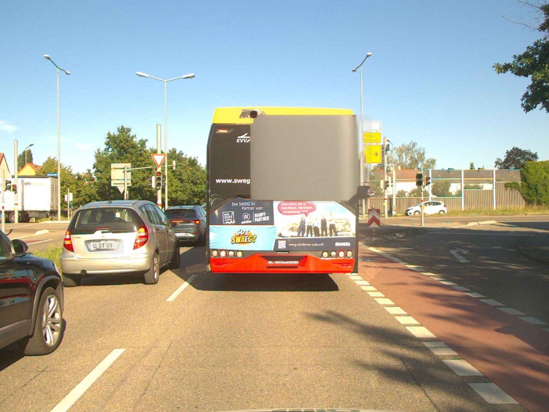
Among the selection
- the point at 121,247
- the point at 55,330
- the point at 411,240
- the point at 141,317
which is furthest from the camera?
the point at 411,240

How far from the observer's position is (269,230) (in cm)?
905

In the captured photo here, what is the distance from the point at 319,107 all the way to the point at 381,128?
73.4ft

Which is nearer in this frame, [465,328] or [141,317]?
[465,328]

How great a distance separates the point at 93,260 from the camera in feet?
33.6

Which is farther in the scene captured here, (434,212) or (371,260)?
(434,212)

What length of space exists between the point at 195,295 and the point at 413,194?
58.7m

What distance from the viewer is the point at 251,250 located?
29.7 feet

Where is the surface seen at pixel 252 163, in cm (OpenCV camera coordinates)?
(-36, -66, 904)

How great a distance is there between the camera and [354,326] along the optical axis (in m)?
7.00

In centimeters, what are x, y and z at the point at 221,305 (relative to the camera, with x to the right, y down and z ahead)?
(-80, 144, 847)

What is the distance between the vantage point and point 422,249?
18.8 m

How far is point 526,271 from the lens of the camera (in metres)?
12.8

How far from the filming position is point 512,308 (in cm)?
821

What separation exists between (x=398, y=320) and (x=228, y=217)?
126 inches

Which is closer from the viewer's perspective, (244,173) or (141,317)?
(141,317)

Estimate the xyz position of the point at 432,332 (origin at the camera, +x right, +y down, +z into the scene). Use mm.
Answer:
(1906, 1454, 6661)

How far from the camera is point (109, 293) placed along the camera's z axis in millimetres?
9795

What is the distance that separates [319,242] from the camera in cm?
907

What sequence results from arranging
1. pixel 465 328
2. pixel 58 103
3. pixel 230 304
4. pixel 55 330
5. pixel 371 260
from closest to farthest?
pixel 55 330, pixel 465 328, pixel 230 304, pixel 371 260, pixel 58 103

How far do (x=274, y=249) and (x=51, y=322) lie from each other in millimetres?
3912

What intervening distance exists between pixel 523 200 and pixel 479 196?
5554 millimetres

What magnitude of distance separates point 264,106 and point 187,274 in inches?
180
